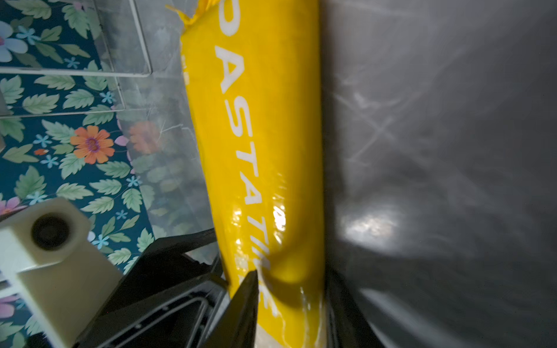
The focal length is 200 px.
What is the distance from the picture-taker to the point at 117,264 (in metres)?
0.67

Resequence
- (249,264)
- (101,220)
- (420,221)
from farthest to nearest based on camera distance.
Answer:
(101,220) → (249,264) → (420,221)

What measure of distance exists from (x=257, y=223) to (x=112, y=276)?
155 mm

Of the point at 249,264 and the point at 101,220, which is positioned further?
the point at 101,220

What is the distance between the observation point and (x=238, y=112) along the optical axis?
0.07 meters

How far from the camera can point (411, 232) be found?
62 mm

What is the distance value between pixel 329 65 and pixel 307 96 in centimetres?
1.5

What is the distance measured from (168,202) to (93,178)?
0.46 metres

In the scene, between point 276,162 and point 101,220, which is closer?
point 276,162

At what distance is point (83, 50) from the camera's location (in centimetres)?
59.9

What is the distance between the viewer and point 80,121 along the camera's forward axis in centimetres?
60.2

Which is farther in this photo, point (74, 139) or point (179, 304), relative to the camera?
point (74, 139)

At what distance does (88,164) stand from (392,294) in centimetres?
81.5

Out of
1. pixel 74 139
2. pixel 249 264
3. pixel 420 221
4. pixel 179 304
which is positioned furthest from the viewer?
pixel 74 139

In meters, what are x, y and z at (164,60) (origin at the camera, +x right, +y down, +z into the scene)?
(-0.108, -0.102, 0.191)

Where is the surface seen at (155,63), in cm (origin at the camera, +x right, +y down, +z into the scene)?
(-12.8, -11.0, 21.3)

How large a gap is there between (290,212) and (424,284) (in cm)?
5.0

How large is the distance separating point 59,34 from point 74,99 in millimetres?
160

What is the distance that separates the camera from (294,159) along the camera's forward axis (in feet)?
0.23

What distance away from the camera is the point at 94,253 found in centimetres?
15.9

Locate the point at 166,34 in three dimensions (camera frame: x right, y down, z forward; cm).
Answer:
(-9.6, -11.3, 17.3)

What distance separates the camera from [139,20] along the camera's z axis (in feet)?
0.71

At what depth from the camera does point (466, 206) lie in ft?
0.16
